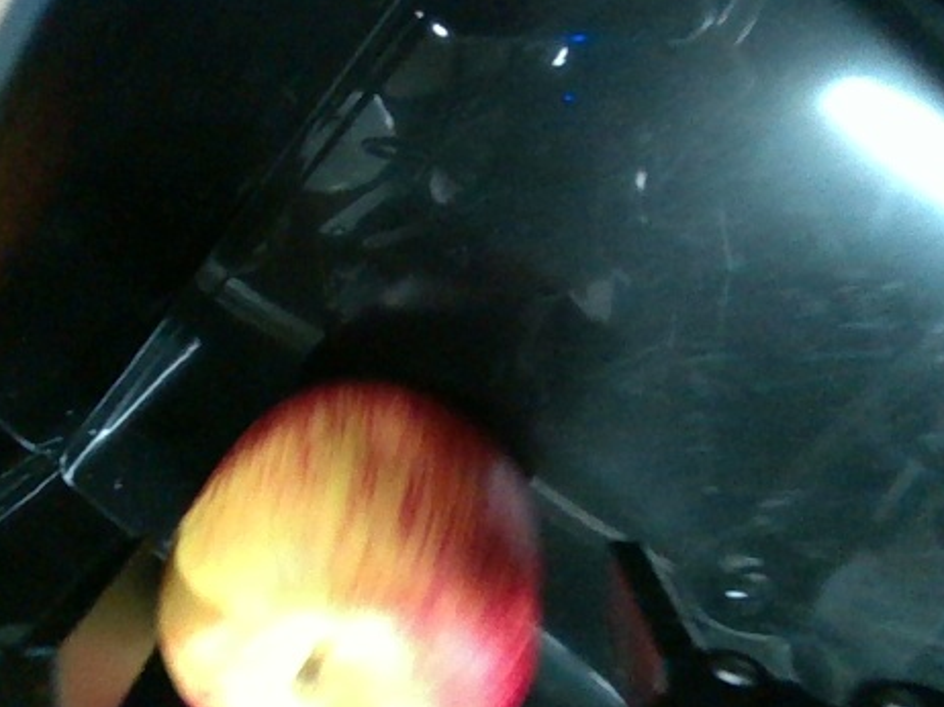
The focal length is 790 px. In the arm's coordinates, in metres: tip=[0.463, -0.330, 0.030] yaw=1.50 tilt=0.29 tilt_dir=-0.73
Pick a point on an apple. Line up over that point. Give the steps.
Apple: pixel (352, 589)
Going straight down, the gripper lands at: (379, 596)
Error right in the picture ~ 0.003 m
Error up in the picture ~ 0.025 m
Picture right, in the arm's axes = (cos(yaw), sin(yaw)) = (cos(1.50), sin(1.50)) = (0.071, 0.997)
Picture up, in the arm's axes = (-sin(yaw), cos(yaw)) = (-0.997, 0.071)
Move = error right * picture right + error up * picture up = 0.003 * (0.071, 0.997) + 0.025 * (-0.997, 0.071) = (-0.025, 0.005) m
Goal = tip + move = (0.463, -0.330) + (-0.025, 0.005) = (0.438, -0.325) m
Length of the move = sqrt((-0.025)**2 + 0.005**2) = 0.025 m
Already lined up (within 0.02 m)? 0.025 >= 0.02, so no
